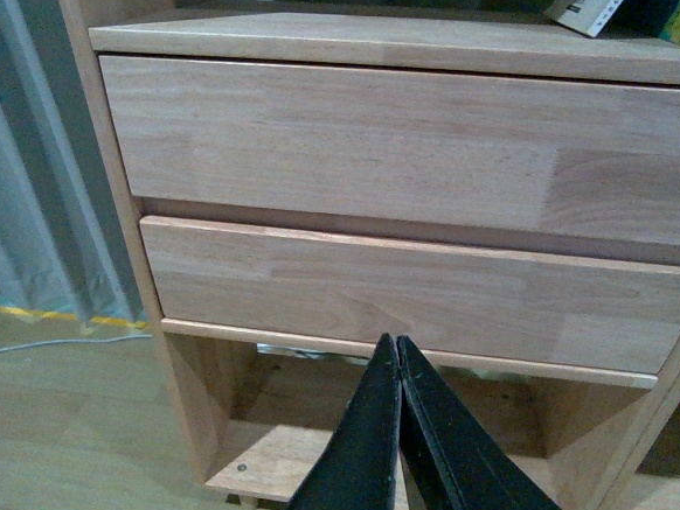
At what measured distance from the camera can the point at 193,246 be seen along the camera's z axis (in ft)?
1.55

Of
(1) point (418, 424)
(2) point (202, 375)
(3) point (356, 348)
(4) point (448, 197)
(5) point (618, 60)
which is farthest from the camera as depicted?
(2) point (202, 375)

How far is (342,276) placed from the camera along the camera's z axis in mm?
463

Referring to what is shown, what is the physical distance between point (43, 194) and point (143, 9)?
29.80 inches

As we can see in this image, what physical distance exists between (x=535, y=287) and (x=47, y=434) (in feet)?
3.23

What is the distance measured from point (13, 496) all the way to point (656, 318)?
3.380ft

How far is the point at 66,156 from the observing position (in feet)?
3.16

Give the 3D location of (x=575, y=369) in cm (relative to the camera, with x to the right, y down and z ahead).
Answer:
(24.7, 12.0, 48.2)

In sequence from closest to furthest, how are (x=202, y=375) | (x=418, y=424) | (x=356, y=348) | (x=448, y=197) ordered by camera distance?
(x=418, y=424) → (x=448, y=197) → (x=356, y=348) → (x=202, y=375)

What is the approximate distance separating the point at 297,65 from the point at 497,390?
2.524 feet

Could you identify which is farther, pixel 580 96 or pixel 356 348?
pixel 356 348

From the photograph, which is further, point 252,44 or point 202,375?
point 202,375

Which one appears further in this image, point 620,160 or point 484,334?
point 484,334

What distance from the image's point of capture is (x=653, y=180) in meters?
0.36

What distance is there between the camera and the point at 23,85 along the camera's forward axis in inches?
35.64

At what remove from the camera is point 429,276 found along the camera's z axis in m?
0.45

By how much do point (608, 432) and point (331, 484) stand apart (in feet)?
2.13

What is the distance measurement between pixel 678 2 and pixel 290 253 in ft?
1.33

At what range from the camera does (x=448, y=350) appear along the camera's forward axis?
0.49 metres

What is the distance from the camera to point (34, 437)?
3.079 feet

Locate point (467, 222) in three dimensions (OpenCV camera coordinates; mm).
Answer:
(113, -29, 409)

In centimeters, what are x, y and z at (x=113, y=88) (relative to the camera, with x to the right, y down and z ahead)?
(-19.1, -14.1, 39.5)

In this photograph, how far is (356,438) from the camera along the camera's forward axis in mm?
68
